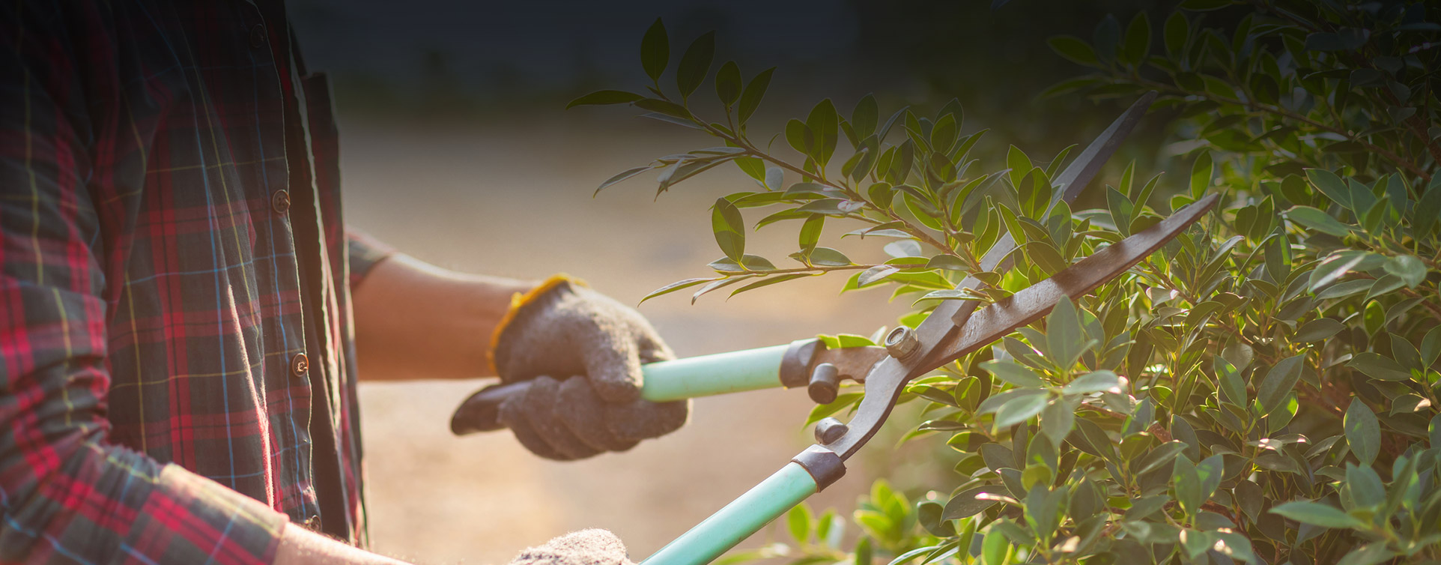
camera to the gray work glove located at (580,374) distance pls
A rough figure will do.
Answer:
The gray work glove located at (580,374) sits 72 cm from the camera.
Measure the width of the gray work glove located at (580,374) from the image. A rough figure will do.
Answer:
The estimated width of the gray work glove located at (580,374) is 12 cm.
Measure how far the green handle grip located at (653,385) and the gray work glove located at (580,374) are from each other. A rough figure will do.
Answer:
The vector from the green handle grip located at (653,385) to the gray work glove located at (580,374) has a length of 10 cm.
